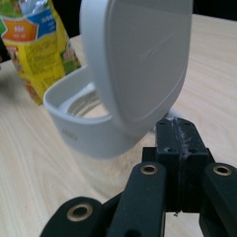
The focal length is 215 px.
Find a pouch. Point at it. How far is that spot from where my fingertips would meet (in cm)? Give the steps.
Where the fingertips would meet: pixel (168, 135), depth ≈ 11.2 cm
Pouch: pixel (28, 41), depth ≈ 26.8 cm
Ahead = object depth - fingertip depth = 26.8 - 11.2 = 15.6 cm
Right of the fingertips ≈ -16.4 cm
Down from the fingertips ≈ -10.7 cm
Distance = √(ahead² + right² + down²) = √(15.6² + (-16.4)² + (-10.7)²) = 25.0 cm
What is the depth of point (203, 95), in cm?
31.3
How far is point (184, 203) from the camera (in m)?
0.081
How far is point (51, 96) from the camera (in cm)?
16.5
